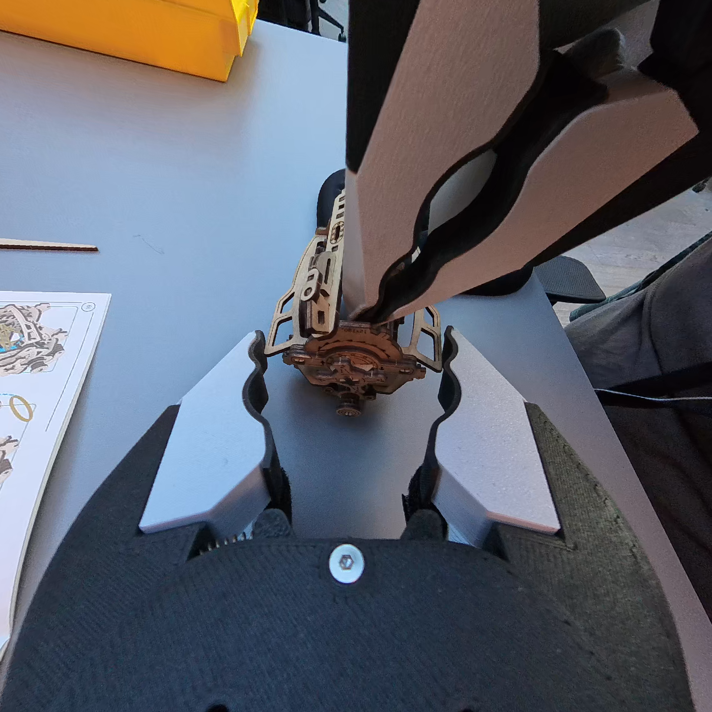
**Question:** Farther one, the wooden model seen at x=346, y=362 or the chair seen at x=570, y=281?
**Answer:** the chair

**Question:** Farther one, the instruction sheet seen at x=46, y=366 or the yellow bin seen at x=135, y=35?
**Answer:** the yellow bin

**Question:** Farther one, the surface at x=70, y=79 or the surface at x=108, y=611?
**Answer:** the surface at x=70, y=79

